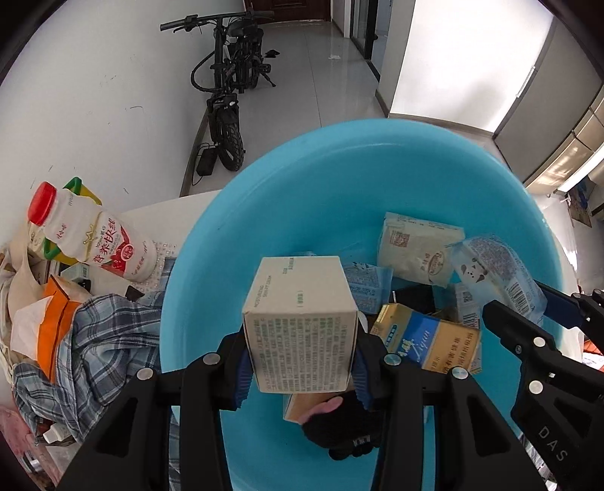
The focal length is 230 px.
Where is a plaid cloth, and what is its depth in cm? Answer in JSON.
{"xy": [112, 340], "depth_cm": 16.7}
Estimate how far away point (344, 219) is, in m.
0.178
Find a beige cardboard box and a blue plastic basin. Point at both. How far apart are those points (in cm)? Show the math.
Beige cardboard box: pixel (301, 307), depth ≈ 8.1 cm
Blue plastic basin: pixel (321, 193), depth ≈ 14.5 cm
Offset across the image ≈ 6.0 cm
Depth offset = 14.5 - 8.1 = 6.4 cm
Straight-line distance = √(offset across the image² + depth offset²) = √(6.0² + 6.4²) = 8.8 cm
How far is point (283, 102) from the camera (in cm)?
138.4
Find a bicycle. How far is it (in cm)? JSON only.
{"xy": [240, 72], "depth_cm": 106.7}
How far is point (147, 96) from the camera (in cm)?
70.3
